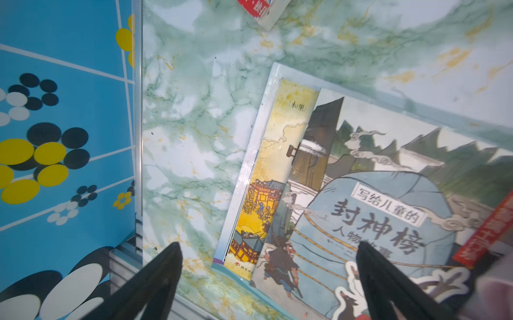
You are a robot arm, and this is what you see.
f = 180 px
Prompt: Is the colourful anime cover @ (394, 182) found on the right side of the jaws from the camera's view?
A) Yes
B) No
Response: A

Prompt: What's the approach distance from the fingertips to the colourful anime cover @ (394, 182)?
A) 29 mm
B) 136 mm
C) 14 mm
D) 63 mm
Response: D

